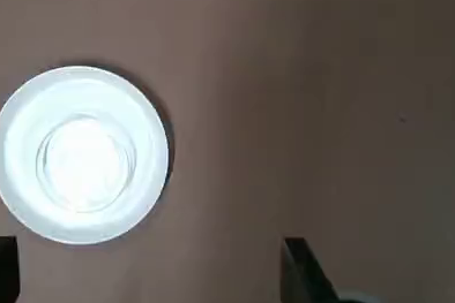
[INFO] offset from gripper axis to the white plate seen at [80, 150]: 9.8 cm to the left / 4.3 cm down
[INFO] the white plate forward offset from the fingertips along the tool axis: 31.2 cm
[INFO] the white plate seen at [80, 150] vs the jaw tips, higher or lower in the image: higher
